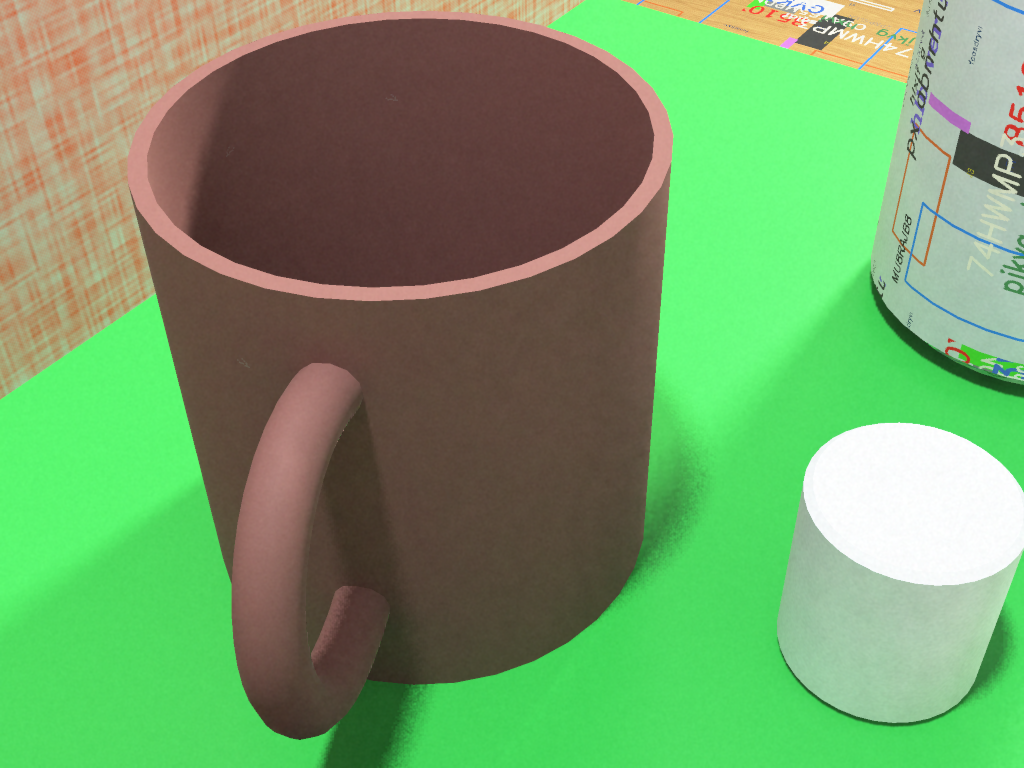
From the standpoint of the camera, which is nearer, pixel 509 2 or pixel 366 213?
pixel 366 213

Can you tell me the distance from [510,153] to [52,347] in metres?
0.121

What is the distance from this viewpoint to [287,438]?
0.171 m

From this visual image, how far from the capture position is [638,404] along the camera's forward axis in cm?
21.9

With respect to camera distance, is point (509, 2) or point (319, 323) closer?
point (319, 323)

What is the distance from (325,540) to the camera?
211 mm

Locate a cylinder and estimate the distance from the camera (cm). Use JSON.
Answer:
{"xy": [898, 569], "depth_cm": 20.0}

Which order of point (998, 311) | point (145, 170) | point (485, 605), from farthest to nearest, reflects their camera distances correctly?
1. point (998, 311)
2. point (485, 605)
3. point (145, 170)

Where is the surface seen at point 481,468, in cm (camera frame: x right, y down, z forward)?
(-0.5, 1.3, 19.9)

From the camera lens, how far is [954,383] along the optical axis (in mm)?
291

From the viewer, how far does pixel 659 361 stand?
0.298m

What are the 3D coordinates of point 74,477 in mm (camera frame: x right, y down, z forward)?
(-92, 20, 274)

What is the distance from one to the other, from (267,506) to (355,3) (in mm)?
208

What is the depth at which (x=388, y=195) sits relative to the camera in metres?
0.261

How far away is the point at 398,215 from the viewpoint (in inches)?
10.42

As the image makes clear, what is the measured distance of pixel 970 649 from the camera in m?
0.215

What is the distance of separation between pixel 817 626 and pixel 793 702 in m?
0.018

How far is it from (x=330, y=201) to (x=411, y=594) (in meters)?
0.084
